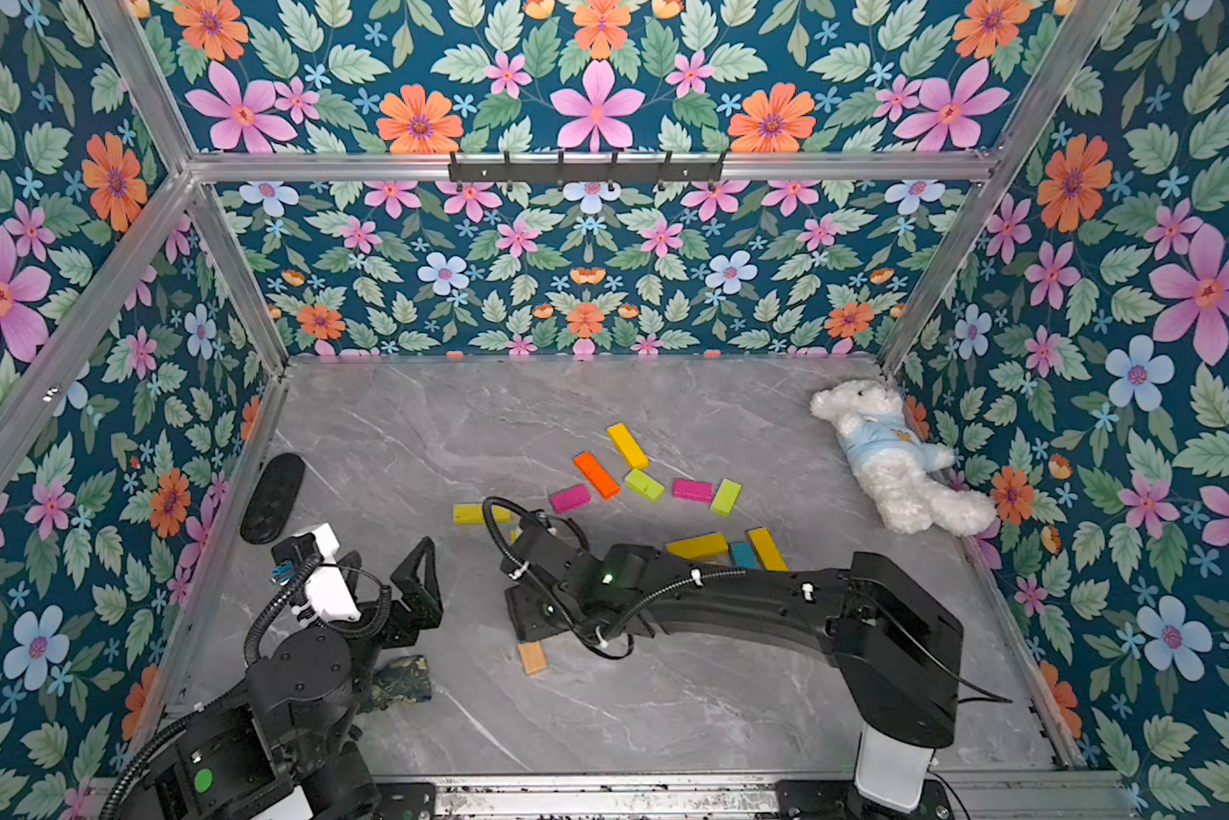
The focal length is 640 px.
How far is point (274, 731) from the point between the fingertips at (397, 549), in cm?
22.5
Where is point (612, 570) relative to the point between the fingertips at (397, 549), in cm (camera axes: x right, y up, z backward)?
22.1, -0.9, 5.6
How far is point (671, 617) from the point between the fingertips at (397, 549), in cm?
29.4
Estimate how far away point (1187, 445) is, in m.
0.698
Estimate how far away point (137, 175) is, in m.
0.874
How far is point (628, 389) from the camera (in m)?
1.192
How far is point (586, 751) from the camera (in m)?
0.806
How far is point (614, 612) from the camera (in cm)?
59.2
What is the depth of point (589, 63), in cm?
85.1
